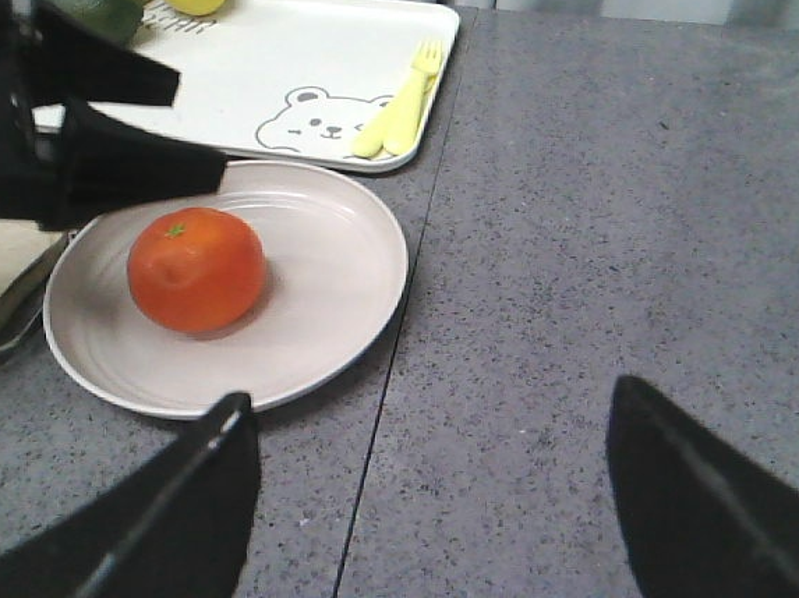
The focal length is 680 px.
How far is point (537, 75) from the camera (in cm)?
60.3
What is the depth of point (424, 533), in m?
0.305
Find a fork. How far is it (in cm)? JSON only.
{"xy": [399, 137], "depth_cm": 51.1}
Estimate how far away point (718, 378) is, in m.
0.368
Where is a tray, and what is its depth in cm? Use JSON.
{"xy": [287, 64], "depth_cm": 60.5}
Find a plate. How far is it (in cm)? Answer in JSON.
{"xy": [335, 246], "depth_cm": 43.6}
